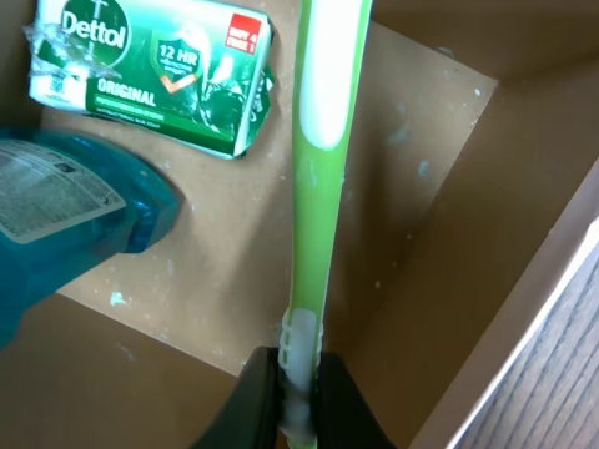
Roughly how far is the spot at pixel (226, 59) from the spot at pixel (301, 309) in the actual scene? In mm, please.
Estimated: 106 mm.
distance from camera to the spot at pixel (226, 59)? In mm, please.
It's roughly 147 mm from the lens.
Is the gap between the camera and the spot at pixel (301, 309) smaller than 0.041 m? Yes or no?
No.
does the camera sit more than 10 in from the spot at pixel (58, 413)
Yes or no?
No.
